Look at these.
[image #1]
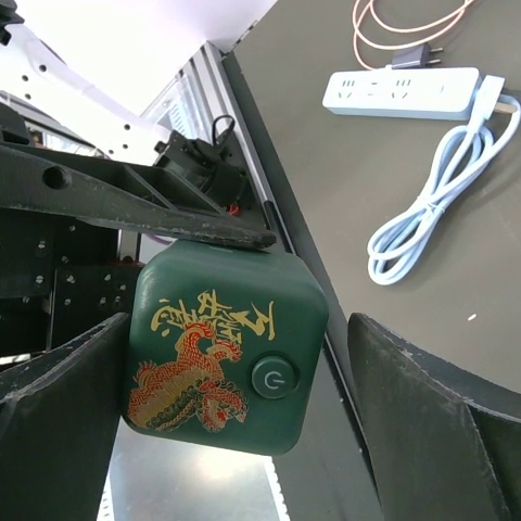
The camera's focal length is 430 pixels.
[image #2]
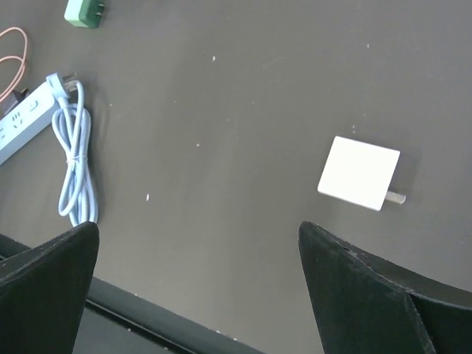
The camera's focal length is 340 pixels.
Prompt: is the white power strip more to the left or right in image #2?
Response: left

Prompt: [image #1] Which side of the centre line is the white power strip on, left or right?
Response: right

